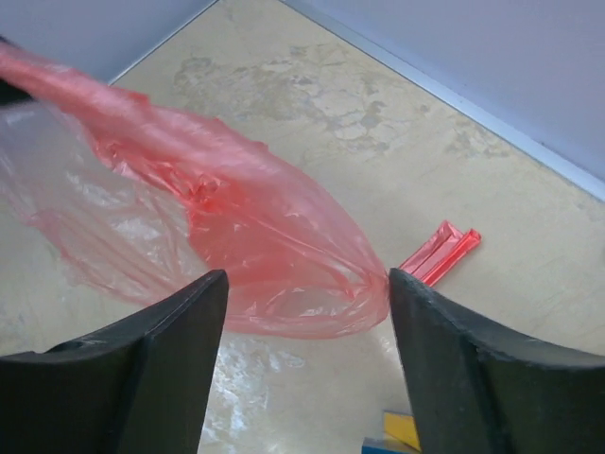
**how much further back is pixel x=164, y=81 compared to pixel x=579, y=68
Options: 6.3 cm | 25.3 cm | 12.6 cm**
25.3 cm

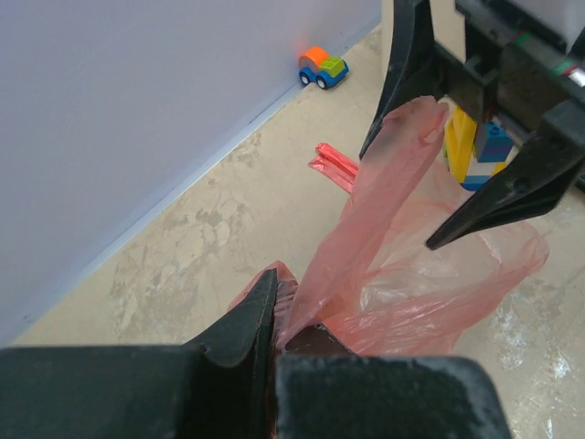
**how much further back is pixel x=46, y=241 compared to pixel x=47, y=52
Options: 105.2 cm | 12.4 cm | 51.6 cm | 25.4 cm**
12.4 cm

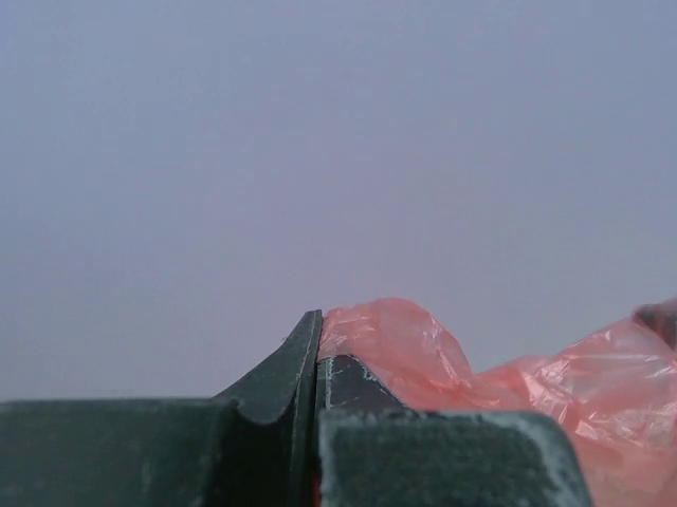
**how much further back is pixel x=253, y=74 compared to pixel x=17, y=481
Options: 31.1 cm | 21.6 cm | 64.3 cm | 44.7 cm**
31.1 cm

